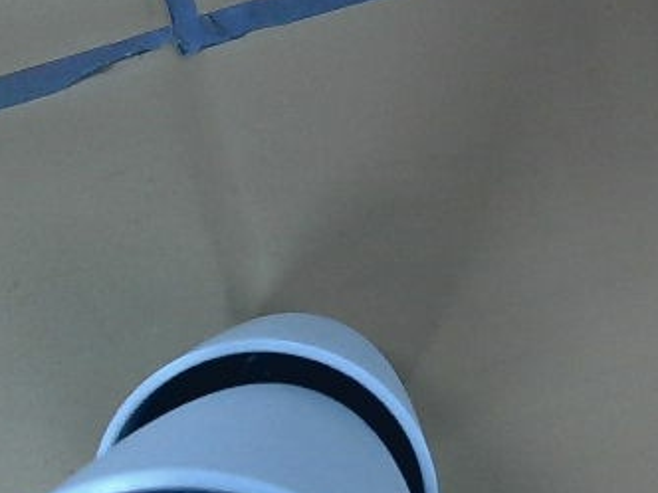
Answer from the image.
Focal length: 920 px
lens-to-point (389,92) distance: 29.2 cm.
additional distance point (80,131) beyond point (288,335): 4.5 cm.
sensor-to-point (220,470) distance: 13.9 cm.
Euclidean distance point (575,42) to point (389,92): 5.9 cm.
